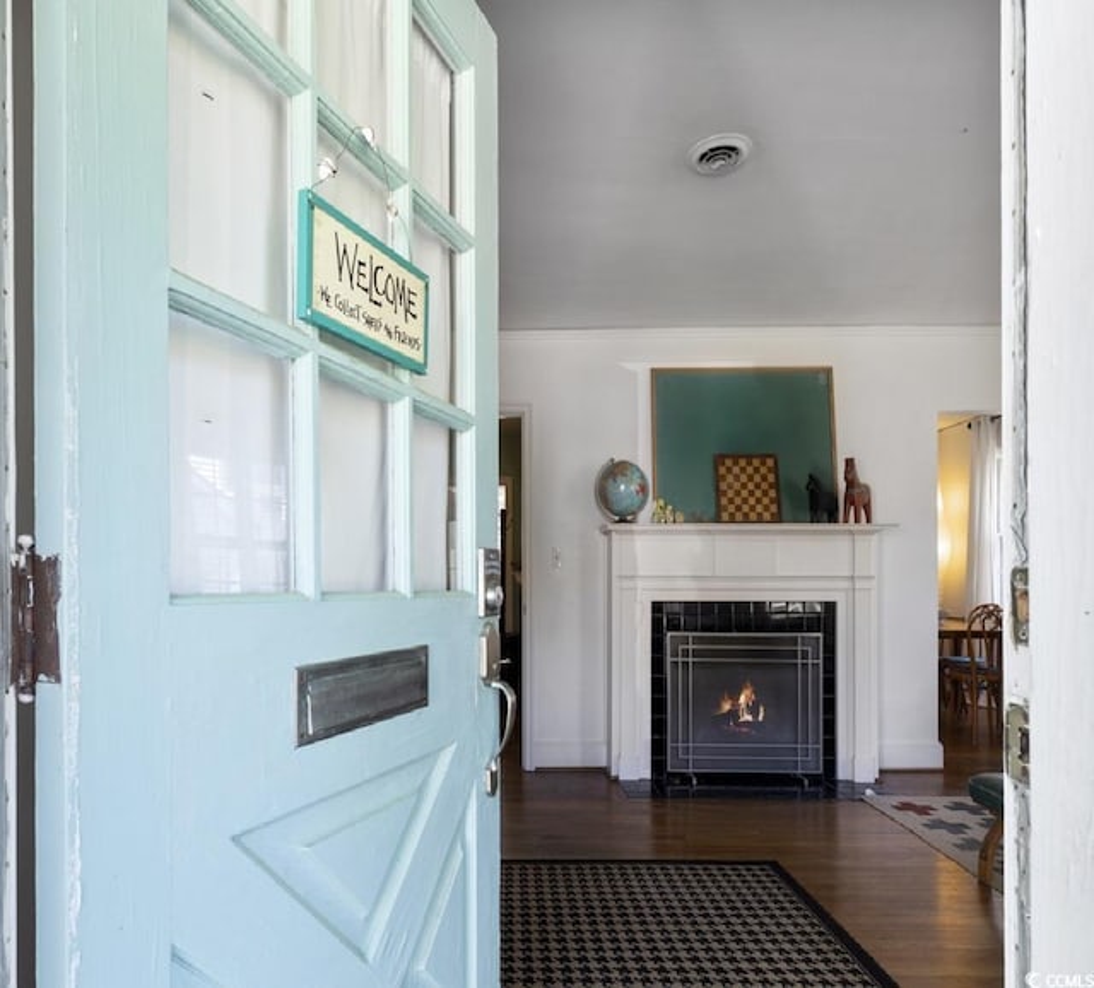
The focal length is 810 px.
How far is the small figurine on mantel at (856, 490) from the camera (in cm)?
431.6
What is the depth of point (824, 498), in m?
4.418
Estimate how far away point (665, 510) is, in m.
4.434
